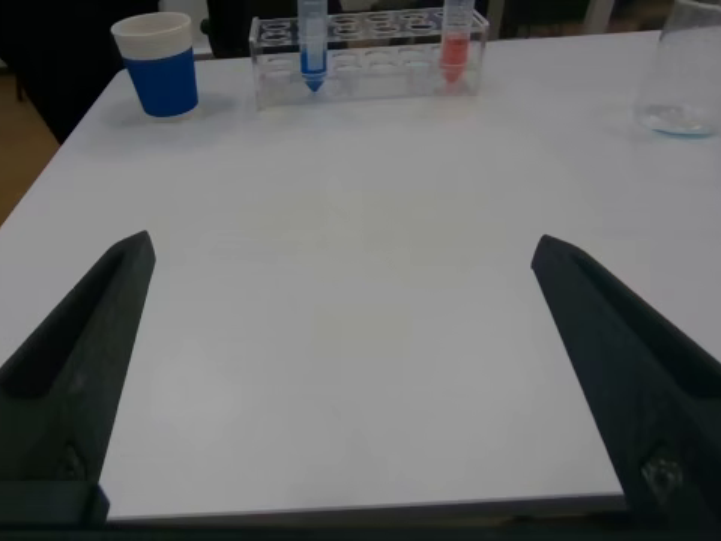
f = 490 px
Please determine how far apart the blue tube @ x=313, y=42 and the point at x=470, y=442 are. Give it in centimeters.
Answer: Straight line: 40.1cm.
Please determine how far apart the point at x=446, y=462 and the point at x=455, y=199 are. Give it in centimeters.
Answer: Straight line: 21.7cm.
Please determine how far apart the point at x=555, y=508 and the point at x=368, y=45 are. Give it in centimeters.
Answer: Straight line: 49.9cm.
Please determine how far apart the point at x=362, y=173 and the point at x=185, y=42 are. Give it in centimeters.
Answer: Straight line: 22.1cm.
